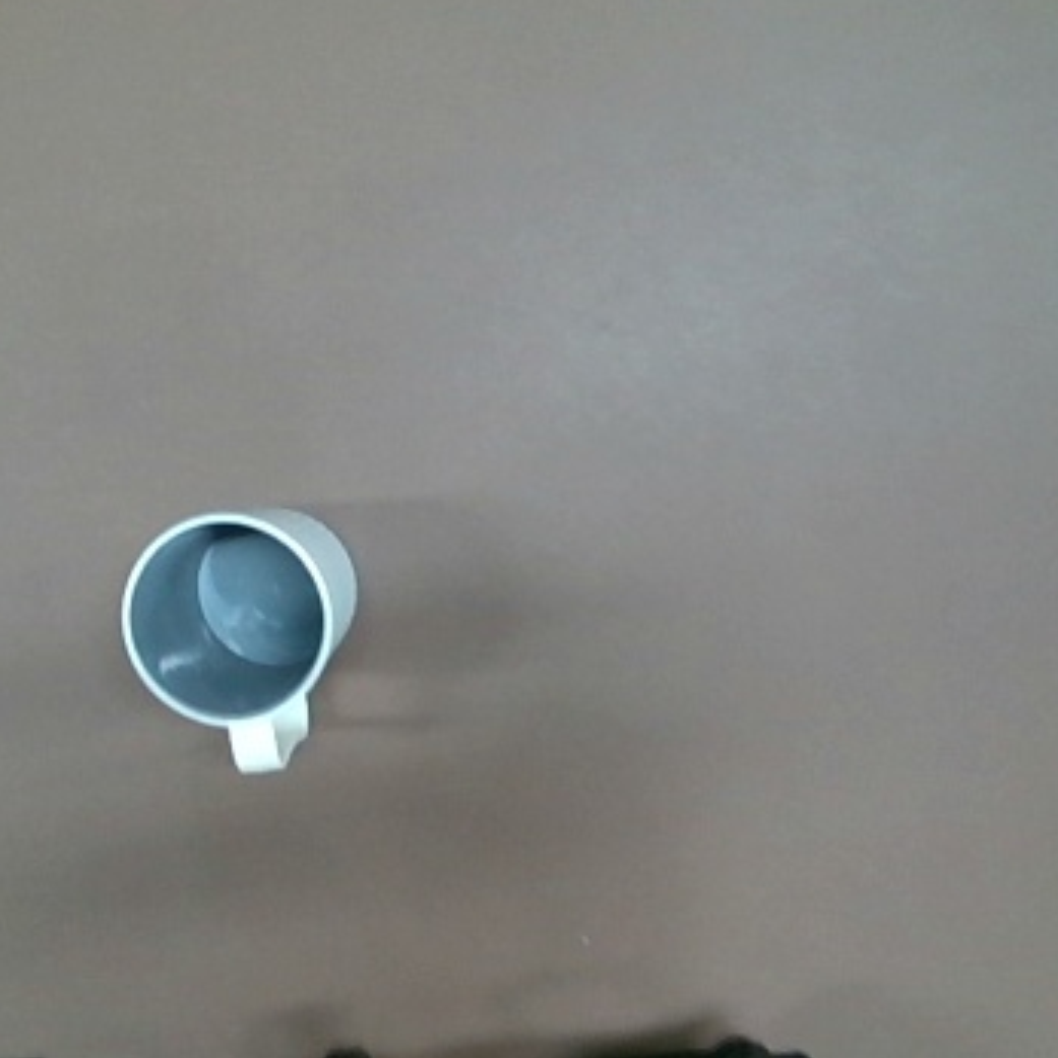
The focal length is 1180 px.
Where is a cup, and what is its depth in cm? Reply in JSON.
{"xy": [239, 605], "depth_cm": 54.7}
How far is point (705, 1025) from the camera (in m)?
0.576
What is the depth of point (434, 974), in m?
0.579
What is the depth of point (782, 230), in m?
0.505
